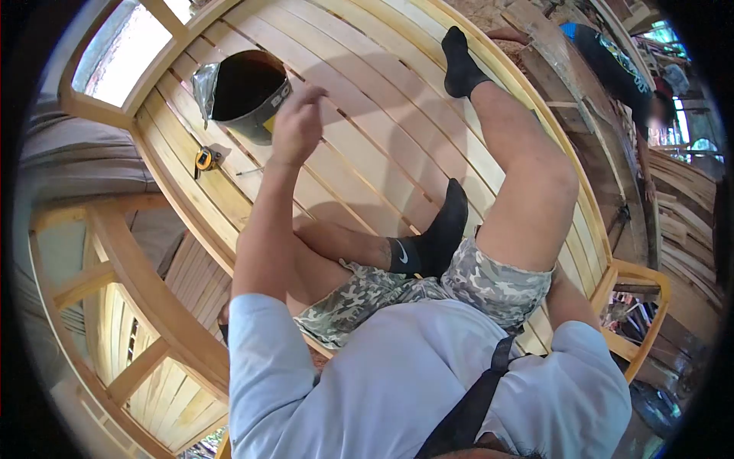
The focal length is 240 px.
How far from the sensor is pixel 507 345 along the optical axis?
22.6 cm

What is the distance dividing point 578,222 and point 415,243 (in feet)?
2.162

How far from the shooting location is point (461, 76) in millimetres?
465

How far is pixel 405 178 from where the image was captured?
0.556m

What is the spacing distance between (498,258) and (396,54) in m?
0.577

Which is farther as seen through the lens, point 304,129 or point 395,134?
point 395,134

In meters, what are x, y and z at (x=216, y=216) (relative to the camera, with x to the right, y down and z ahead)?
(-0.405, -0.039, 0.510)

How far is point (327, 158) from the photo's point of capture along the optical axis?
53.1 cm

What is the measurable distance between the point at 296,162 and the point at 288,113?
0.259ft

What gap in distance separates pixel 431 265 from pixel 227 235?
0.507 m

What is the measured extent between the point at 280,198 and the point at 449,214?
371 mm

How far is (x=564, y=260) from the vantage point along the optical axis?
25.28 inches

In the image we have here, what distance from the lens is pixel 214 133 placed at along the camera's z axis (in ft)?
1.591

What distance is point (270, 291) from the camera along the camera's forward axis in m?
0.312

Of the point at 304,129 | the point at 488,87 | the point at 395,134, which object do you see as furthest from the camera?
the point at 395,134

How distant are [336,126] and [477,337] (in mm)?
530

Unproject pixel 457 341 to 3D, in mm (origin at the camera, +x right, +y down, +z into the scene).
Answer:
(115, 151, 282)

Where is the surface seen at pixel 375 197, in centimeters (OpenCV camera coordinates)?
(0.4, -8.1, 55.2)

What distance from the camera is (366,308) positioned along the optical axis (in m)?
0.436

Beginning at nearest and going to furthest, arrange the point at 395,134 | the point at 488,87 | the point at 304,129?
the point at 304,129, the point at 488,87, the point at 395,134

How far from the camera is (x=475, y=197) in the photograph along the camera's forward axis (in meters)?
0.577

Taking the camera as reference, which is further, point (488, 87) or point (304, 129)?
point (488, 87)
